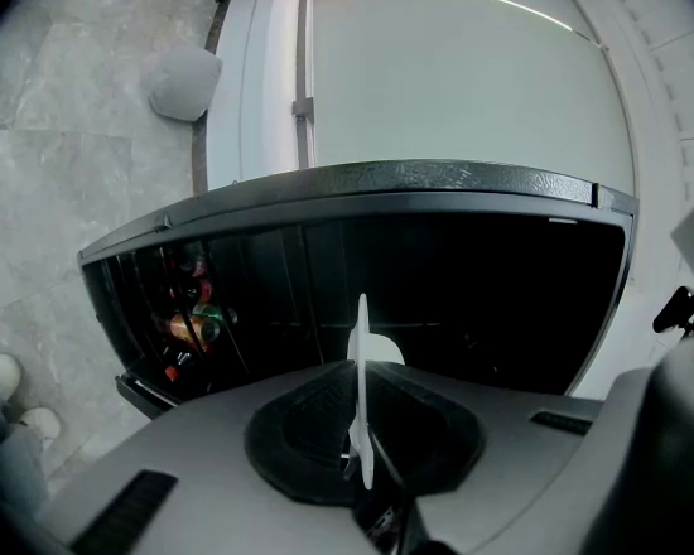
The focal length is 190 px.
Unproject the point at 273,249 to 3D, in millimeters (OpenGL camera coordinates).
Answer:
(-168, 63, -418)

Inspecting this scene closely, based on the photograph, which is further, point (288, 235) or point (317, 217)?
point (288, 235)

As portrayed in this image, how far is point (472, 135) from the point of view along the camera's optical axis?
55.2cm

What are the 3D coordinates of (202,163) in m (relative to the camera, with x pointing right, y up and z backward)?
(-0.557, 0.423, -0.567)

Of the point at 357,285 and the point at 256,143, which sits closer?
the point at 357,285

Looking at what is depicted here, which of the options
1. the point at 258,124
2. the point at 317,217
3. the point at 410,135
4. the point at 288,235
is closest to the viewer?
the point at 317,217

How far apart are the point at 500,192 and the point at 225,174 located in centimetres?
77.1

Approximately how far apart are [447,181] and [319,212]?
3.27 inches

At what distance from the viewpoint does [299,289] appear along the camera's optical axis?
44.6cm

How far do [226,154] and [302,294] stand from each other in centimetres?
57.5

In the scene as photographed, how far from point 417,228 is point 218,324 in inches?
18.16

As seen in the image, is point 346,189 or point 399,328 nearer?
point 346,189

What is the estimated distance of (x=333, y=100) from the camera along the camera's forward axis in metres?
0.625

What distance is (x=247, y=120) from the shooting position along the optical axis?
0.496m

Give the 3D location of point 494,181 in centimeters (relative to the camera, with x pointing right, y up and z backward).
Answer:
(9.1, 6.0, -9.1)

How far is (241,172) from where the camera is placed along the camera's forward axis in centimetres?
55.4

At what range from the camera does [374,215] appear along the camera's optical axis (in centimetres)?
11.8

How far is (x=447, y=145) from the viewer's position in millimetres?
594

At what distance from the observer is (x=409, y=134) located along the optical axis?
614 mm

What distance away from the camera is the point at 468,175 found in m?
0.093

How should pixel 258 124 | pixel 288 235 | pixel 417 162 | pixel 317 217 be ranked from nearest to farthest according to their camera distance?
pixel 417 162
pixel 317 217
pixel 288 235
pixel 258 124

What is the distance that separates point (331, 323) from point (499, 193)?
431 mm

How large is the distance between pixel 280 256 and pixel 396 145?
2.054 ft
